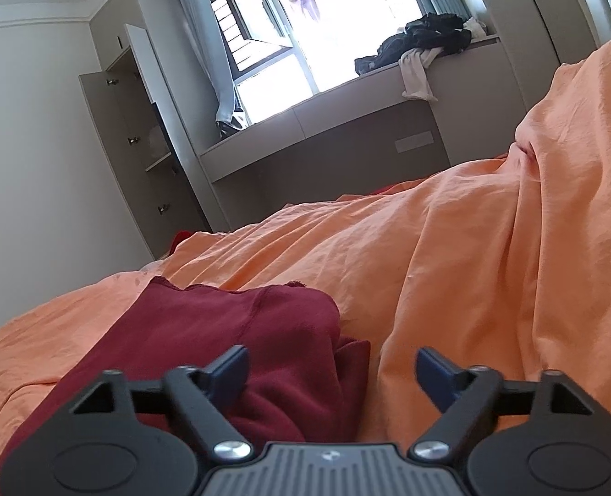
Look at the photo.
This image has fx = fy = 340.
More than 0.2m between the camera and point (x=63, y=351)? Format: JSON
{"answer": true}
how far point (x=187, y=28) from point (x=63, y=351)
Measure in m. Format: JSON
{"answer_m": 2.62}
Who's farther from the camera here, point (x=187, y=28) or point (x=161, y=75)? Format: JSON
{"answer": "point (x=187, y=28)"}
